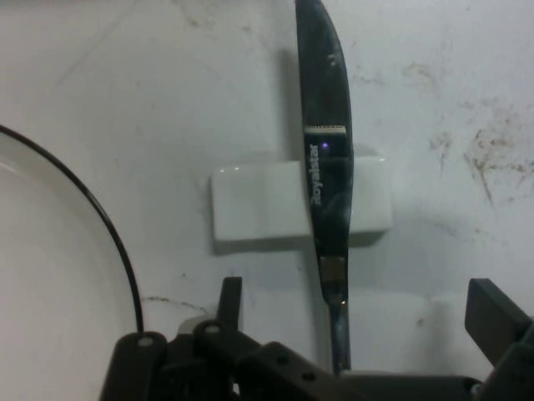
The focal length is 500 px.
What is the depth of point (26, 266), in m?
0.210
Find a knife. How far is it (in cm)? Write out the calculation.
Pixel: (327, 125)
Edge pixels: (307, 188), (352, 185)
Apparent size = sqrt((352 - 307)^2 + (188 - 185)^2) = 45 px
Actual size: about 1.7 cm
Distance = focal length * actual size / apparent size = 500 * 1.7 / 45 = 18.9 cm
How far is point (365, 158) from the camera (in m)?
0.195
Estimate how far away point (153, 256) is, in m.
0.210
